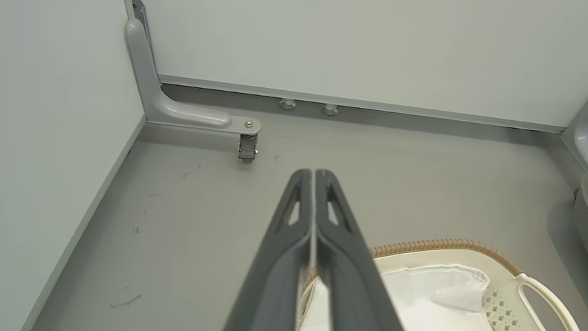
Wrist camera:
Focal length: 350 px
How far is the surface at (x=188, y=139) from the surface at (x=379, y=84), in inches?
16.2

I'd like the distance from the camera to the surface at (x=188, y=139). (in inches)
28.4

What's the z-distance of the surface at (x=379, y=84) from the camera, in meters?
0.722

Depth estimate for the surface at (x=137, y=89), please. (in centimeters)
59.0

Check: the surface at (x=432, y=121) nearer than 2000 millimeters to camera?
Yep.

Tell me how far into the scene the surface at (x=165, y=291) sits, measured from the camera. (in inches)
19.9

